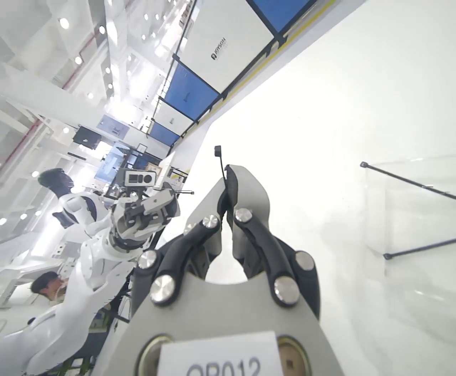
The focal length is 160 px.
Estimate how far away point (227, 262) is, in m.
0.304
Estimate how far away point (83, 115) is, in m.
2.893
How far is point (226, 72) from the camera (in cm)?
244.7
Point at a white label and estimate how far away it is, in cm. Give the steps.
Pixel: (252, 354)
Endpoints: (160, 353), (278, 353)
Size in the image = 278 − 160 = 118 px
Physical size ≈ 3.3 cm
Distance = focal length × physical size / size in the image = 160 × 3.3 / 118 = 4.5 cm
